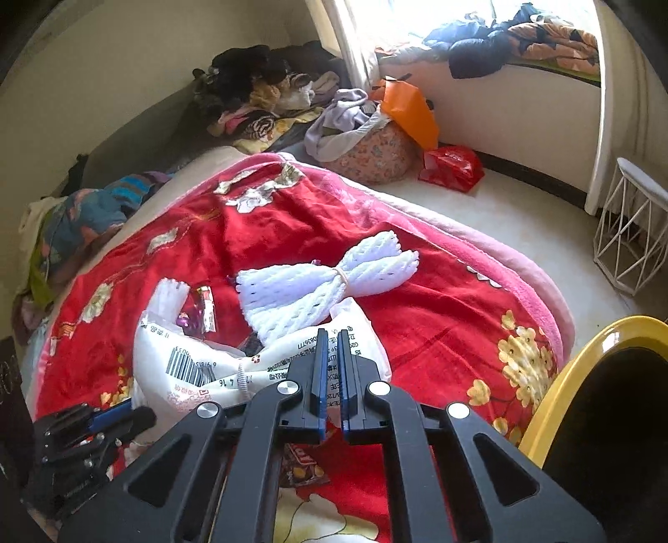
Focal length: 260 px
In camera coordinates, the printed white plastic bag at 217,368 has a depth of 0.13 m.
Given point 372,76 and point 495,310, the farther one from the lens is point 372,76.
Out of point 423,194 and point 198,394, closest to the camera is point 198,394.
The camera sees point 431,187 at a depth of 1.23 m.
In camera coordinates, point 163,182 has a depth of 1.27 m.
Point 366,61 lies at roughly 1.25 m from the camera.
The 3D distance between the printed white plastic bag at 217,368 and point 198,394 comes to 0.02 m.
The distance from point 423,194 to point 372,76 is 0.95 m.
